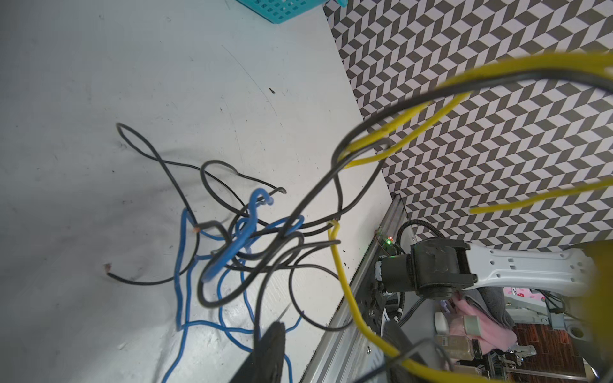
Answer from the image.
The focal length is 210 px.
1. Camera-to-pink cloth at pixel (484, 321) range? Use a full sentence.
The distance between the lens and the pink cloth at pixel (484, 321) is 561 millimeters.
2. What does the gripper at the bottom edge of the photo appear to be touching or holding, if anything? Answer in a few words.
Apparently a dark cable
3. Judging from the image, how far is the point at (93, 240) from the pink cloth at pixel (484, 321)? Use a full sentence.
The estimated distance from the pink cloth at pixel (484, 321) to the point at (93, 240) is 742 millimeters.
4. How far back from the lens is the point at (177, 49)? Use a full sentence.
The camera is separated from the point at (177, 49) by 202 millimeters.
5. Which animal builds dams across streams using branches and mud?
The beaver builds dams from branches and mud.
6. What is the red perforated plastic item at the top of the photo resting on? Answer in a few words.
It's turquoise, on the white table
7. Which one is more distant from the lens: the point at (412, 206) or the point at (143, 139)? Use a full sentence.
When the point at (412, 206) and the point at (143, 139) are compared by camera distance, the farther is the point at (412, 206).
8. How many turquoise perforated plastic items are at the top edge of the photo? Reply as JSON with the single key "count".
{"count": 1}
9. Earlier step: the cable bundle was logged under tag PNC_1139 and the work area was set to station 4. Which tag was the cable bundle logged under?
The cable bundle was logged under tag PNC_1139.
